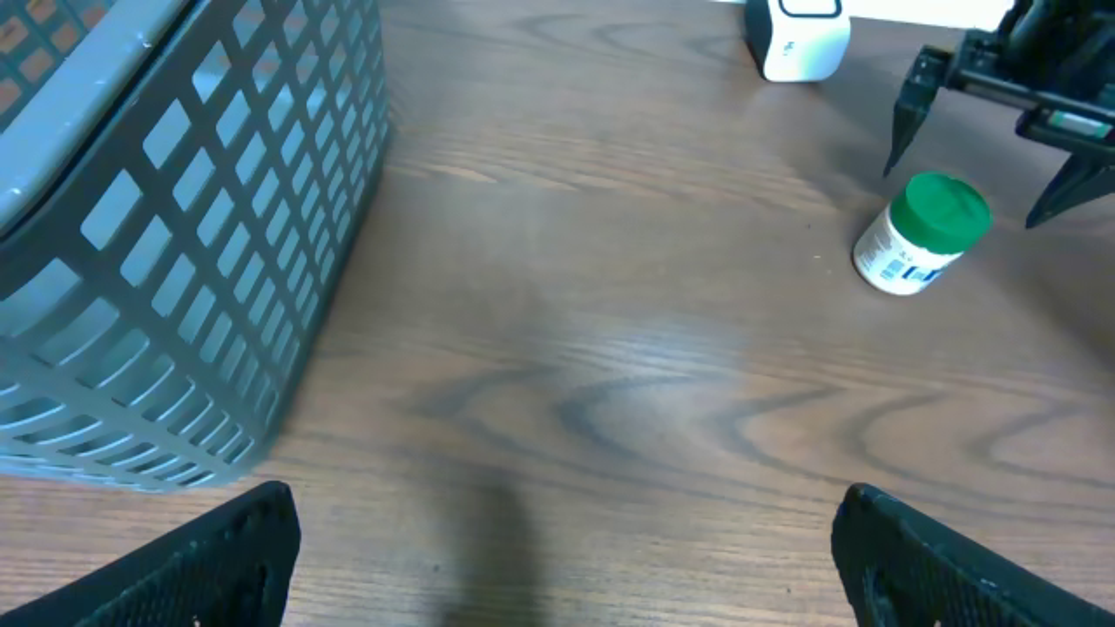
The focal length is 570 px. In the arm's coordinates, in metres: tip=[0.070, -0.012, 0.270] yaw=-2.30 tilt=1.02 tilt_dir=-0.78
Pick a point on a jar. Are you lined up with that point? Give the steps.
Jar: at (920, 234)
Where the gripper would land if lowered vertically: (518, 625)
Error right in the picture ~ 0.291 m
Error up in the picture ~ 0.258 m
Picture right, in the arm's axes = (cos(yaw), sin(yaw)) = (cos(-2.30), sin(-2.30)) = (-0.666, -0.746)
Picture up, in the arm's axes = (-sin(yaw), cos(yaw)) = (0.746, -0.666)
Move = error right * picture right + error up * picture up = 0.291 * (-0.666, -0.746) + 0.258 * (0.746, -0.666) = (-0.001, -0.389) m
Goal = tip + move = (0.070, -0.012) + (-0.001, -0.389) = (0.069, -0.401) m
Length of the move = sqrt((-0.001)**2 + (-0.389)**2) = 0.389 m
Lined up (within 0.02 m)? 0.389 >= 0.02, so no
